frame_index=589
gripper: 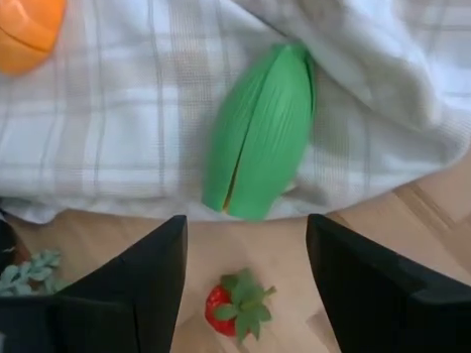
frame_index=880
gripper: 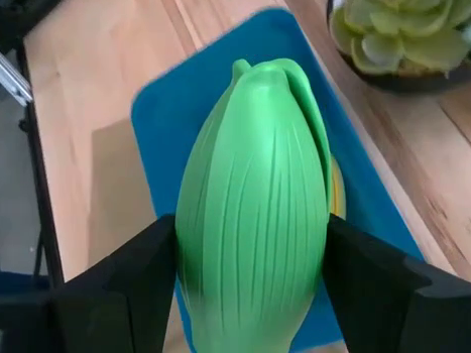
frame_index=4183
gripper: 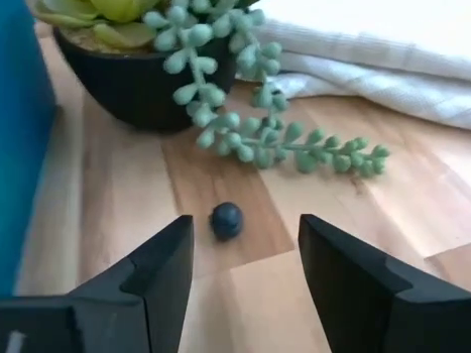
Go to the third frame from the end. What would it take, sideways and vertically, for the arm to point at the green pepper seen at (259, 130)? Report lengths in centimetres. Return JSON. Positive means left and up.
{"left_cm": -0.7, "up_cm": 2.2}

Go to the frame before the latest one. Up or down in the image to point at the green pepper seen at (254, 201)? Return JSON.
{"value": "up"}

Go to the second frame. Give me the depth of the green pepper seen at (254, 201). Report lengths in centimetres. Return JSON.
{"value_cm": 7.7}

